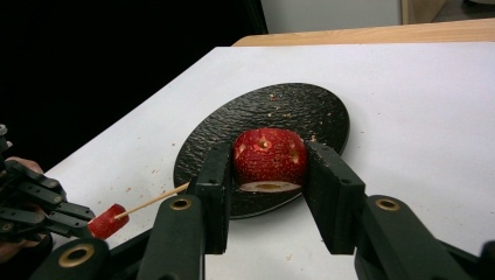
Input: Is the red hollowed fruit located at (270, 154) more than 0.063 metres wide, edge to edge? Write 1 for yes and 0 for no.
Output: 0
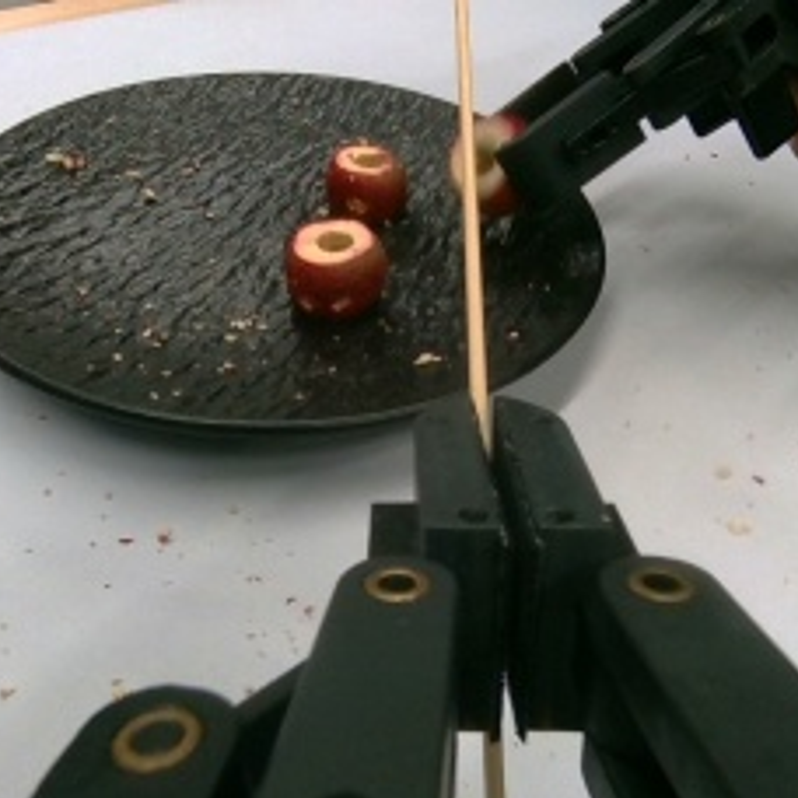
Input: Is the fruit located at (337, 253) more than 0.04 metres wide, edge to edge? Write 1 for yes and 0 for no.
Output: 0
